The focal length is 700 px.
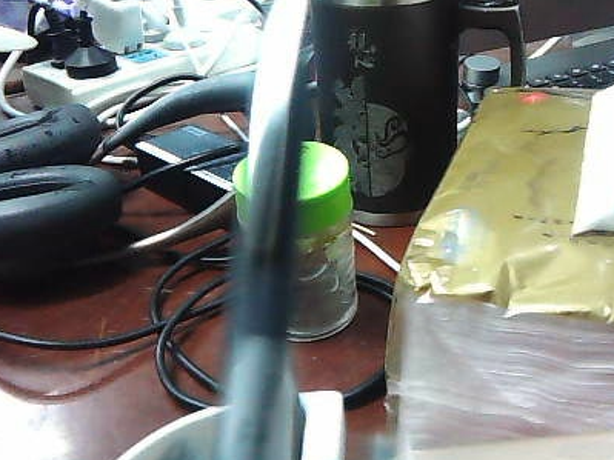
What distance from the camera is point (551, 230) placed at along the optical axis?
21.7cm

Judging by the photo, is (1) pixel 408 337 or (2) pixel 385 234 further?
(2) pixel 385 234

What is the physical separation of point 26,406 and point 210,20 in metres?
0.48

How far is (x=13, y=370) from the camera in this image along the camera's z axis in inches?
13.06

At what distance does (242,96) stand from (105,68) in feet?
0.53

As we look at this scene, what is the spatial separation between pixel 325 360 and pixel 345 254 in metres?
0.05

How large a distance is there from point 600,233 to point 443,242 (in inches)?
1.90

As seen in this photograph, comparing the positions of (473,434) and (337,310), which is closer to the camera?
(473,434)

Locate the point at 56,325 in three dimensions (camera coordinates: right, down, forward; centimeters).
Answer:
(-12.3, 4.6, 35.7)

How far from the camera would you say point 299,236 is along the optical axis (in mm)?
292

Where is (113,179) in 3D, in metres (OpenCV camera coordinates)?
(-0.106, -0.028, 0.389)

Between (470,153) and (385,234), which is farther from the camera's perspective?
(385,234)

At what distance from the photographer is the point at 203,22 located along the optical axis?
27.32 inches

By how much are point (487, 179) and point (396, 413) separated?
88 mm

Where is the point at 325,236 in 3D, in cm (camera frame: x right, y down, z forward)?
(0.8, 0.3, 29.6)

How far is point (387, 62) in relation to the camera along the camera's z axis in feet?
1.17

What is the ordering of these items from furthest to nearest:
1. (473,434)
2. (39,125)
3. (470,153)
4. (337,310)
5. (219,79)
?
(219,79) → (39,125) → (337,310) → (470,153) → (473,434)

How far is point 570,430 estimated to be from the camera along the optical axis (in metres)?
0.21

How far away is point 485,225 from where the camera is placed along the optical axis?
225 millimetres

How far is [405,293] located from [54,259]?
0.22 metres

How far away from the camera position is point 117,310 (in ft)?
1.19

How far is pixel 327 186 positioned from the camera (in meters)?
0.29

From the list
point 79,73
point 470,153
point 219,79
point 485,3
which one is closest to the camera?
point 470,153
